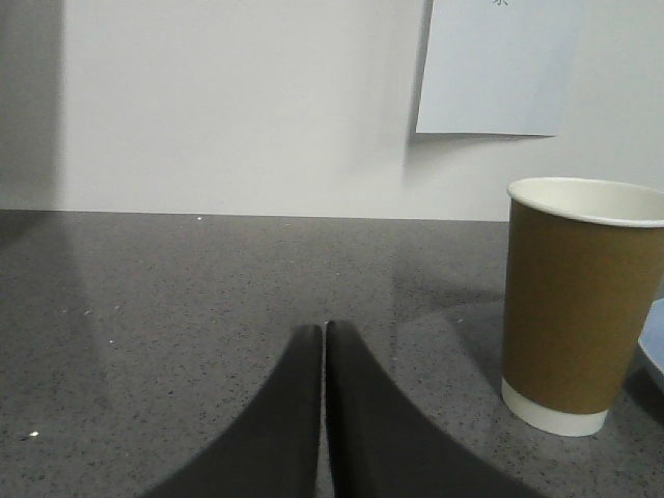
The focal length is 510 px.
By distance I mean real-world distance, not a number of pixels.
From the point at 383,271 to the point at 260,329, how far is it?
159 millimetres

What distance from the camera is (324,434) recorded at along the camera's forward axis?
10.4cm

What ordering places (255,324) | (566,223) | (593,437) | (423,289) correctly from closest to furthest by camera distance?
(566,223) → (593,437) → (255,324) → (423,289)

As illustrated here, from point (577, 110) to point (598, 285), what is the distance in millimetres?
452

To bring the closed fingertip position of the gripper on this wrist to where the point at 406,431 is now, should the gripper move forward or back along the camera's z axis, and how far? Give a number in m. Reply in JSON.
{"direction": "back", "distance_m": 0.047}

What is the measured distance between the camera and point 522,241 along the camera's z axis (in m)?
0.274

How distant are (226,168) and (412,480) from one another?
61.4cm

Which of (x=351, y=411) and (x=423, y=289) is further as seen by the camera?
(x=423, y=289)

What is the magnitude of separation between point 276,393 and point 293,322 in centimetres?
31.2

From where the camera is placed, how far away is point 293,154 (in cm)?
64.7

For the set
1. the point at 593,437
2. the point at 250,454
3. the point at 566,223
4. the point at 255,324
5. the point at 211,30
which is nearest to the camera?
the point at 250,454

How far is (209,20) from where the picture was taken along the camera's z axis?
58.9 centimetres

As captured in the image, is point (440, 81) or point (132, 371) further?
point (440, 81)

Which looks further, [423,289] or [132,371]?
[423,289]

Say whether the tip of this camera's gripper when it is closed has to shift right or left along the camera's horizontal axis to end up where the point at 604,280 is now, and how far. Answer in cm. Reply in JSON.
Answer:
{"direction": "right", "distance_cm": 13.4}

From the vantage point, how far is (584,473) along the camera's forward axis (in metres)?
0.265

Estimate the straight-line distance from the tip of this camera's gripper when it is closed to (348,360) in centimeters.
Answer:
2.6

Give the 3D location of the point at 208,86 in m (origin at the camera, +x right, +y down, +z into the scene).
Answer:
(-0.137, -0.171, 0.613)

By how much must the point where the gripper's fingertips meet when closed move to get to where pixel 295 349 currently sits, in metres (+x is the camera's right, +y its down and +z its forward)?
(-0.006, -0.007, -0.020)

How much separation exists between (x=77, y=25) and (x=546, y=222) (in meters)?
0.562

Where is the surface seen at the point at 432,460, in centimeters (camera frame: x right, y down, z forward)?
(1.4, 2.9, 6.6)

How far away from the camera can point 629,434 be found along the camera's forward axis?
29.5cm

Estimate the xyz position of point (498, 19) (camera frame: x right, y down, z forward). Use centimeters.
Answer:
(18.9, -22.6, 55.4)

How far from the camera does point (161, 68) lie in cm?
60.4

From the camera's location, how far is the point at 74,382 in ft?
1.014

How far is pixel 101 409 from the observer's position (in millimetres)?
287

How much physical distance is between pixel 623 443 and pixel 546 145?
0.440 metres
